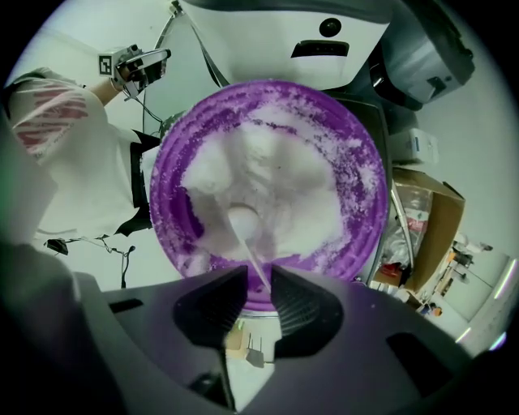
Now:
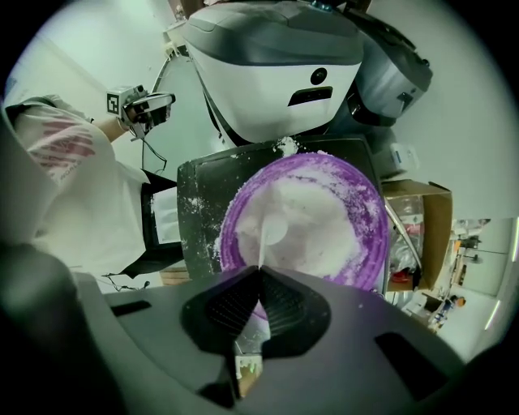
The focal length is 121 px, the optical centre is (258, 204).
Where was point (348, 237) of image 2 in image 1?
[330, 214]
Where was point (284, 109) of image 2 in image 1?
[286, 61]
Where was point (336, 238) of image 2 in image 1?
[315, 212]
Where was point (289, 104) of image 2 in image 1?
[293, 55]
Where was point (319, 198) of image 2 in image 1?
[299, 156]
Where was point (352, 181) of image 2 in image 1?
[341, 131]
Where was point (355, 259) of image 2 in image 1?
[333, 244]
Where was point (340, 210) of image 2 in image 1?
[327, 176]
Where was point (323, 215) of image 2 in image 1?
[302, 179]
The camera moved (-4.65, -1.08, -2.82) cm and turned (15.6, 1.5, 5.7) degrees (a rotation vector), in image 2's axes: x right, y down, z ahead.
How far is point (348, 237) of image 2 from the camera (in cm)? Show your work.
Same point in image 1: (330, 214)
Lens distortion: too large to triangulate
Depth by eye ≈ 14.0 cm
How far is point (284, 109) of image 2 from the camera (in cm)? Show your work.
Same point in image 1: (286, 61)
Lens distortion: too large to triangulate
Depth by eye ≈ 30.0 cm
